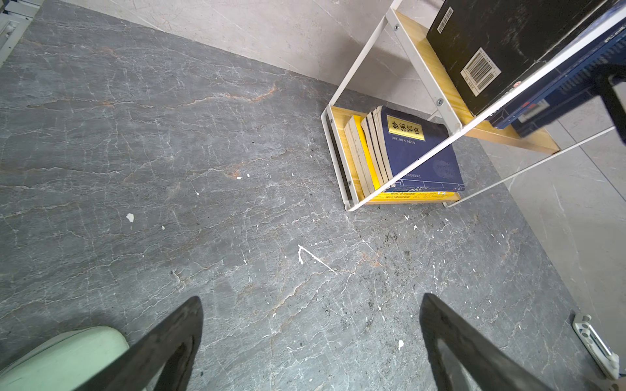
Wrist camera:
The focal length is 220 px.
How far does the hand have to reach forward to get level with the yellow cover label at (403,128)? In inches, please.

12.5 inches ahead.

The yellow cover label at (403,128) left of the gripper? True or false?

False.

